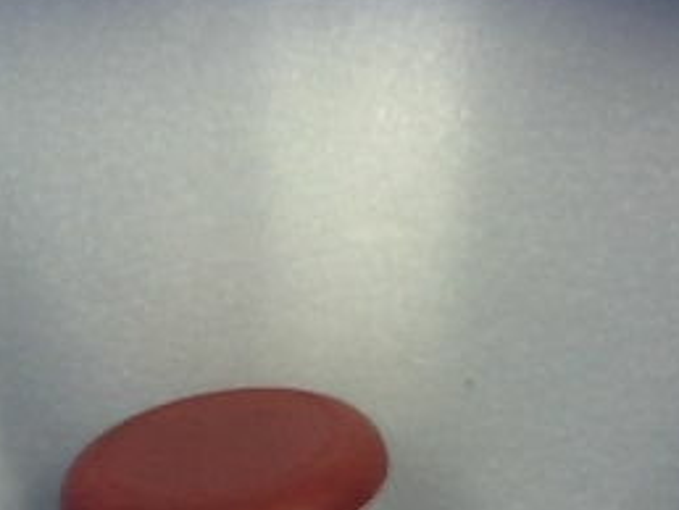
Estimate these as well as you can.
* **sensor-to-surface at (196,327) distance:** 16.1 cm
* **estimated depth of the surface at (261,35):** 15.4 cm
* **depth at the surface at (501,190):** 16.0 cm
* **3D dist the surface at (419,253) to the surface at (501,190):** 1.3 cm
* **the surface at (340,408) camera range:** 15.9 cm
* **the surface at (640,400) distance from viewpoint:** 16.7 cm
